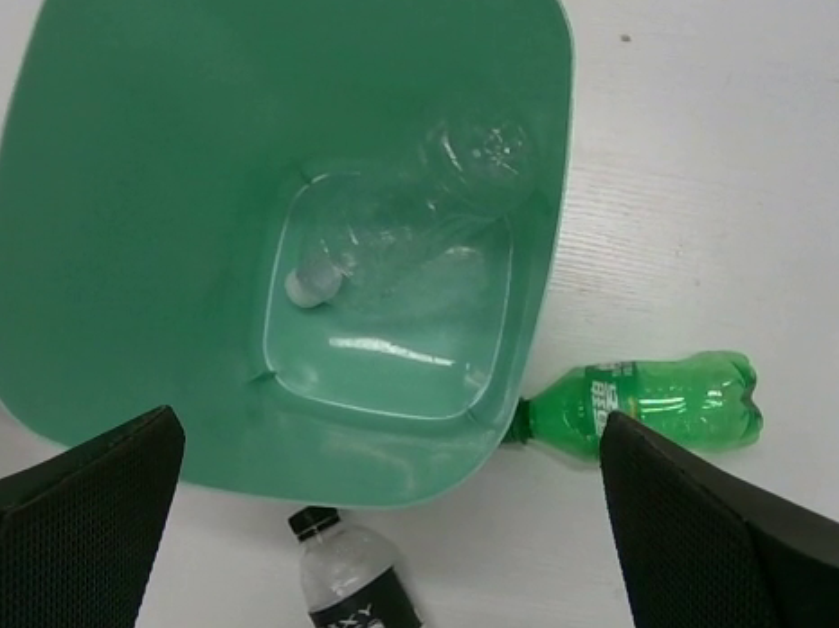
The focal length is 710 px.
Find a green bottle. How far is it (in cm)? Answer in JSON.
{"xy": [695, 400], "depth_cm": 40.8}
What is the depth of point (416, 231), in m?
0.486
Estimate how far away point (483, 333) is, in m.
0.485
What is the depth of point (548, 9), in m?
0.247
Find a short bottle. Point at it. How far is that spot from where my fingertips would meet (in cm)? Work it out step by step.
Where the fingertips would meet: pixel (388, 422), depth ≈ 14.9 cm
Short bottle: pixel (368, 621), depth ≈ 43.2 cm
Ahead = object depth − fingertip depth = 43.2 − 14.9 = 28.3 cm
Right of the fingertips ≈ -2.4 cm
Down from the fingertips ≈ 15.4 cm
Total distance = √(ahead² + right² + down²) = √(28.3² + (-2.4)² + 15.4²) = 32.3 cm
